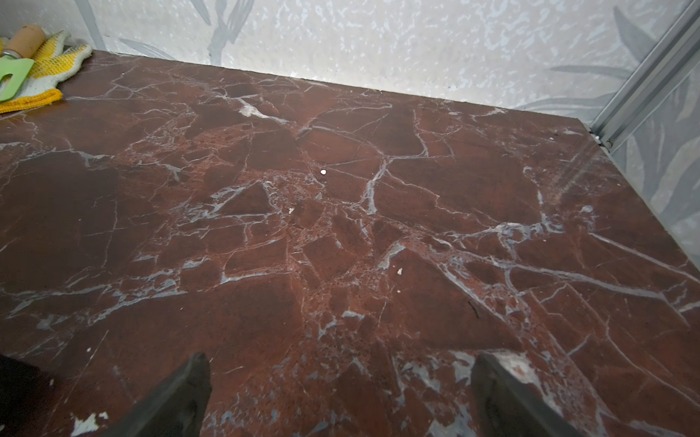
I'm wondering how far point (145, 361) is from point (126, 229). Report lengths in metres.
0.104 metres
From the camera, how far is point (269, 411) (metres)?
0.140 metres
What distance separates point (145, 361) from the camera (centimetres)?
14.7 centimetres
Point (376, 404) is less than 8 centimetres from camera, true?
No
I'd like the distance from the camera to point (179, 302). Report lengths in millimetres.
169 millimetres
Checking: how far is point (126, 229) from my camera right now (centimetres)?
19.9 centimetres
